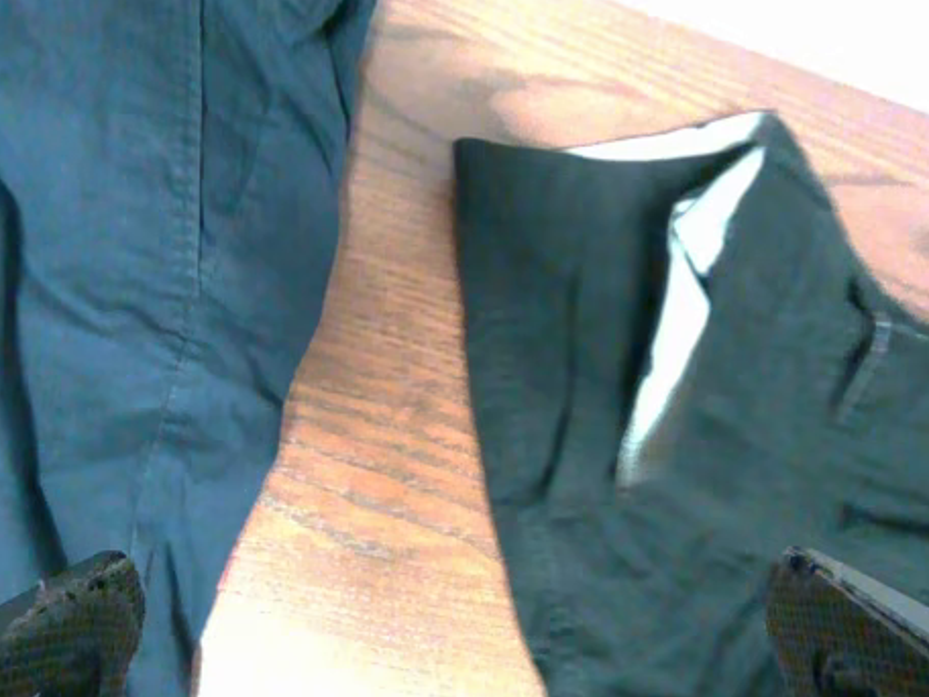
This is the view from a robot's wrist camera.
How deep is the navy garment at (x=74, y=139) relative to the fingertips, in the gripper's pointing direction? 18.4 cm
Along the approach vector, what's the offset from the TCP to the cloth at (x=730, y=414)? 23.2 cm
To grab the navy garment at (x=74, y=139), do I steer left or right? left
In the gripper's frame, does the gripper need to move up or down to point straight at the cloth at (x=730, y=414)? down
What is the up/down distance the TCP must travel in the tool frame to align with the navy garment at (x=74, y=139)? 3.5 cm up
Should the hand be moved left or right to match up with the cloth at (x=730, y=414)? right
